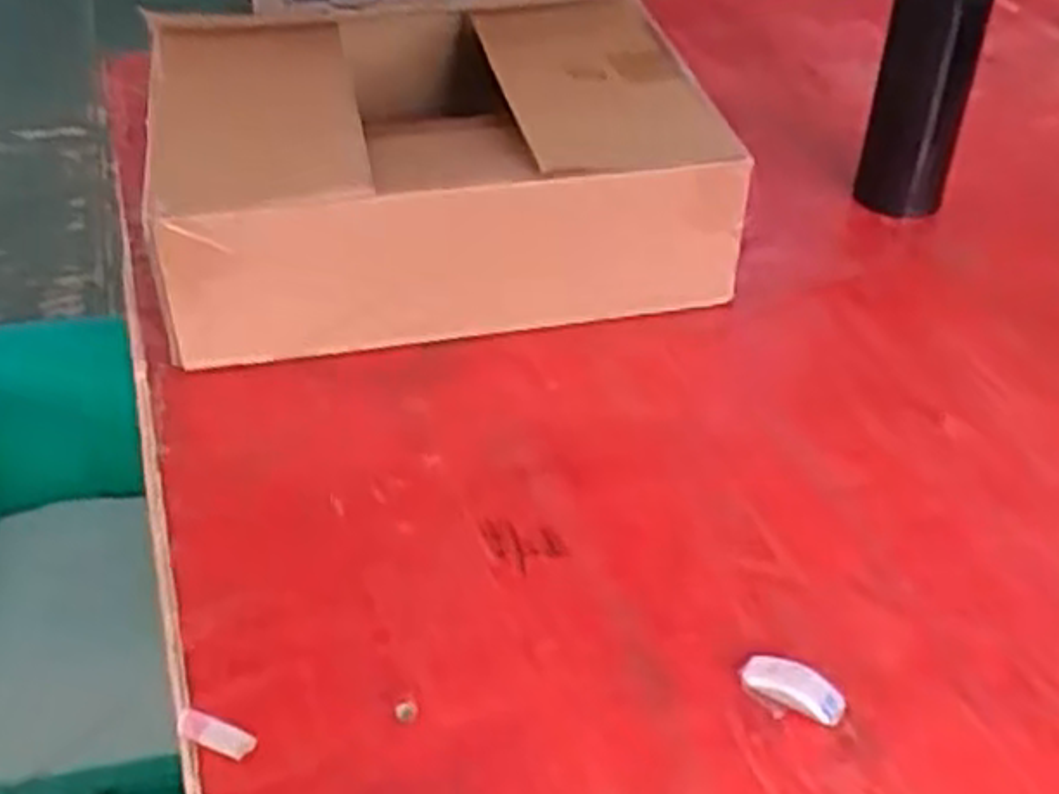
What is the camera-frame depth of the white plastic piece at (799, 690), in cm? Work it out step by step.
Opposite edges: (743, 663), (845, 710)
Physical size parallel to the image plane ≈ 5.0 cm
Size in the image = sqrt((845 - 743)^2 + (710 - 663)^2) = 112 px
Focal length ≈ 1240 px
Distance from the camera = focal length * physical size / size in the image = 1240 * 5.0 / 112 = 55.4 cm
